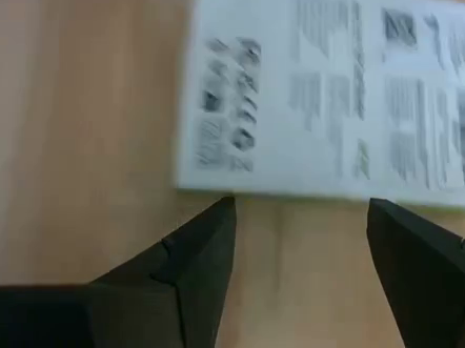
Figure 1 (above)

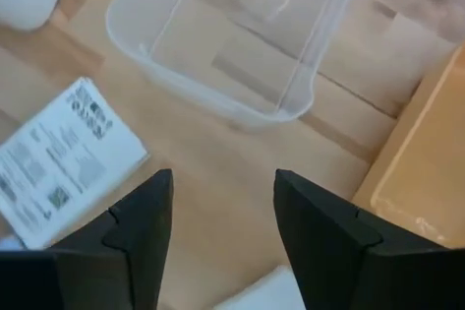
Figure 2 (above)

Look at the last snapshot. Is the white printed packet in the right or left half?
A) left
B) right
A) left
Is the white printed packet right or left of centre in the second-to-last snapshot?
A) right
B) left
A) right
